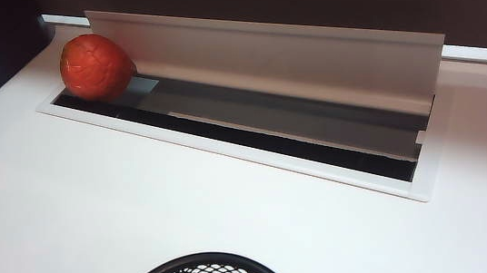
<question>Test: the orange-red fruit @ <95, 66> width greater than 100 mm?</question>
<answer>No.</answer>
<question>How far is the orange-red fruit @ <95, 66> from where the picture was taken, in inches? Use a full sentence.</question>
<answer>The orange-red fruit @ <95, 66> appears at a camera distance of 16.9 in.</answer>
